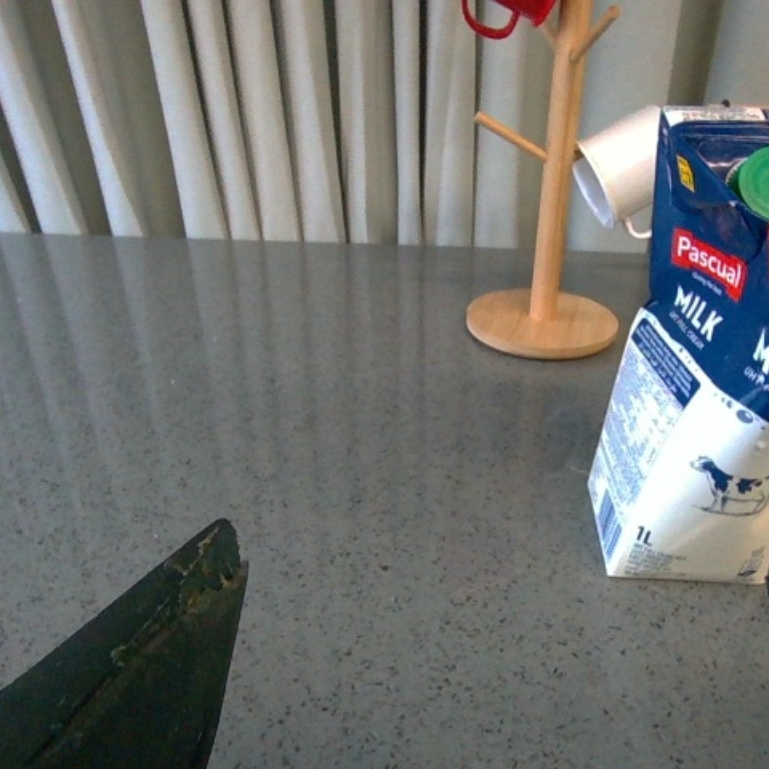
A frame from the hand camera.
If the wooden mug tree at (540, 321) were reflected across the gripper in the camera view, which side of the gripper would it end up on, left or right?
Left.
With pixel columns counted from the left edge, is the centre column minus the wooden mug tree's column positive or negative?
Negative.
